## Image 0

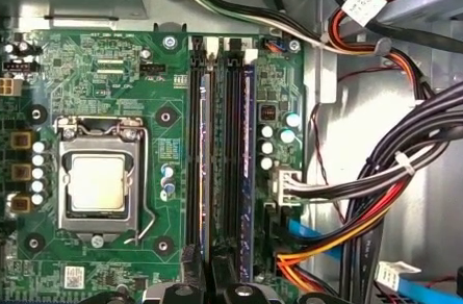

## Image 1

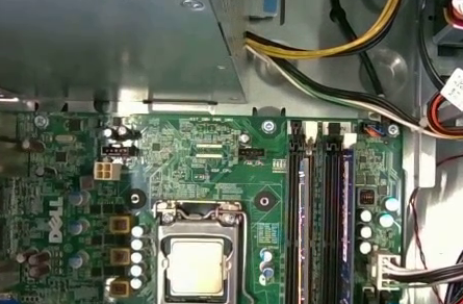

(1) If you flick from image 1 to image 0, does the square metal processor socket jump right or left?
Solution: left
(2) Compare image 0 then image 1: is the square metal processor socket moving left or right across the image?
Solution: right
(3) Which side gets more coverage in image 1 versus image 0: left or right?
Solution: left
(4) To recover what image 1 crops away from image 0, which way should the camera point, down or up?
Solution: down
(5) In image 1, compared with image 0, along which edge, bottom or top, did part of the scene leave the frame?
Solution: bottom
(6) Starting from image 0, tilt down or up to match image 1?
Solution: up
